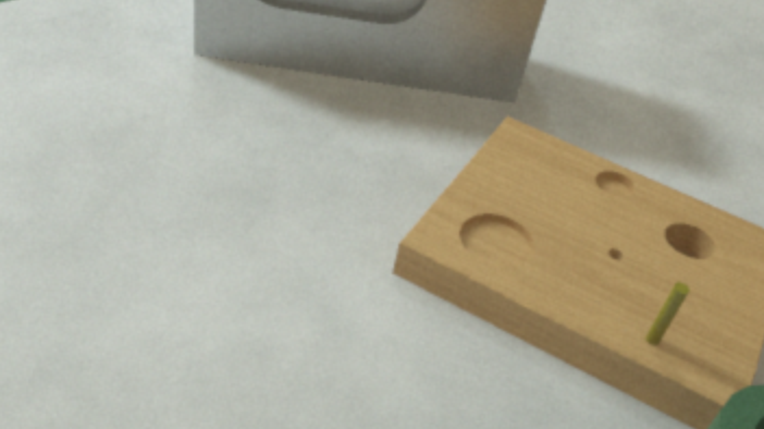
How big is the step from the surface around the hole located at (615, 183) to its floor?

About 4 mm.

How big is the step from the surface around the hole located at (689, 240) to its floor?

About 11 mm.

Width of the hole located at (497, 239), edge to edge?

About 27 mm.

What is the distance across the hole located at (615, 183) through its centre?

About 16 mm.

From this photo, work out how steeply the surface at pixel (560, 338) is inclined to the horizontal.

About 89°.

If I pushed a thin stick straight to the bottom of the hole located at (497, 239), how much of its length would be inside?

About 4 mm.

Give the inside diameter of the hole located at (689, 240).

About 19 mm.

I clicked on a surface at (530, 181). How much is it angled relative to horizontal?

About 0°.

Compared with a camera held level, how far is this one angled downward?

About 41°.

